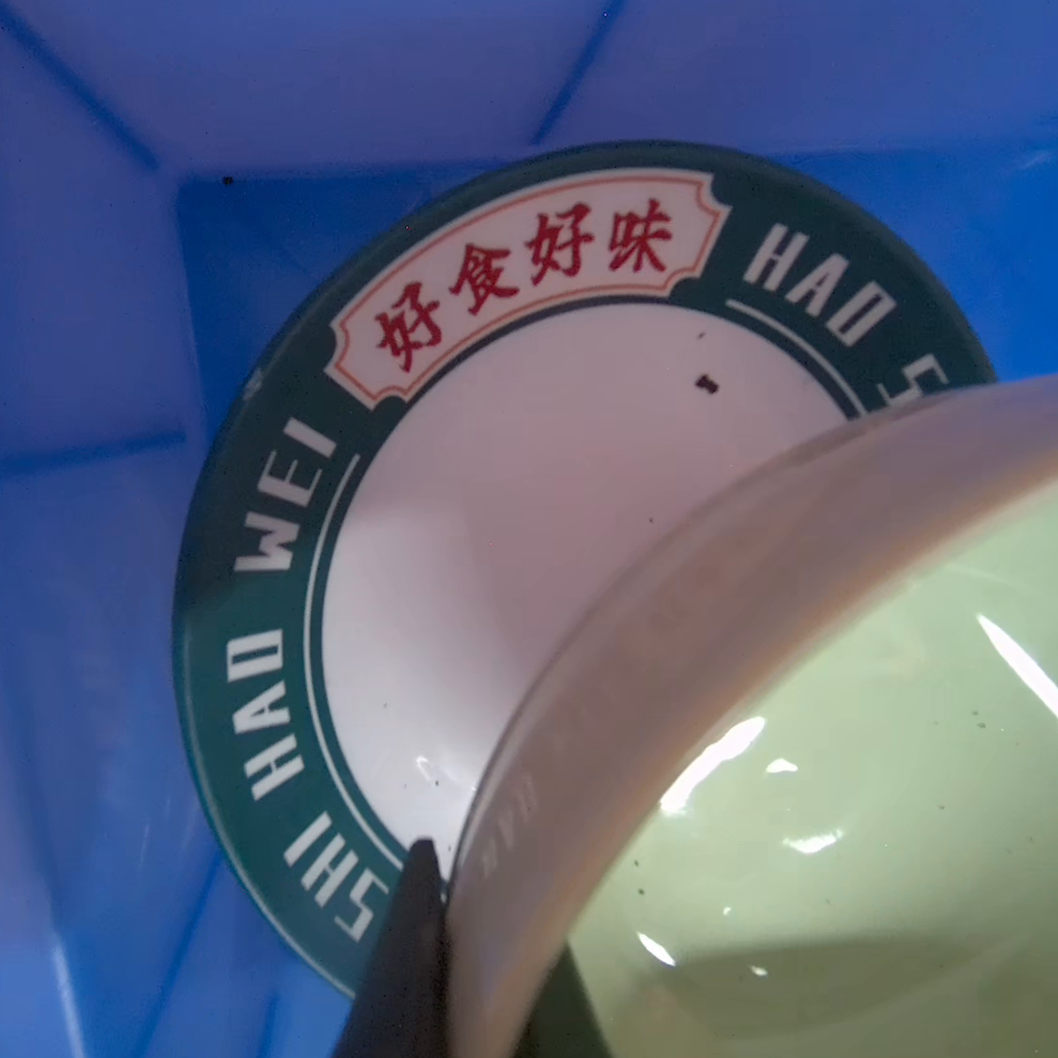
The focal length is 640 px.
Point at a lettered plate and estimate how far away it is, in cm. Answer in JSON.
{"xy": [644, 310], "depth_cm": 14.6}
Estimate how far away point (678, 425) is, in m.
0.155
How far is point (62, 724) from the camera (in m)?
0.094
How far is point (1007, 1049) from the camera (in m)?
0.116
